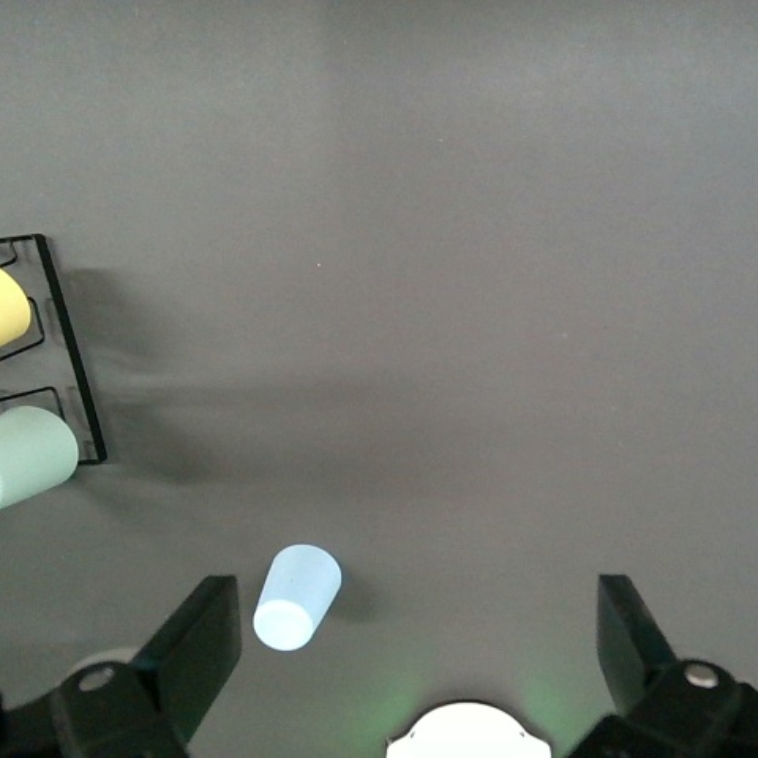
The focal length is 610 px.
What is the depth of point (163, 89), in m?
0.512
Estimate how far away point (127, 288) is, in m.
0.566
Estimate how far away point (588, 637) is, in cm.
66.1
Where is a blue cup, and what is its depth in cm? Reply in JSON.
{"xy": [297, 597], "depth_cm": 57.6}
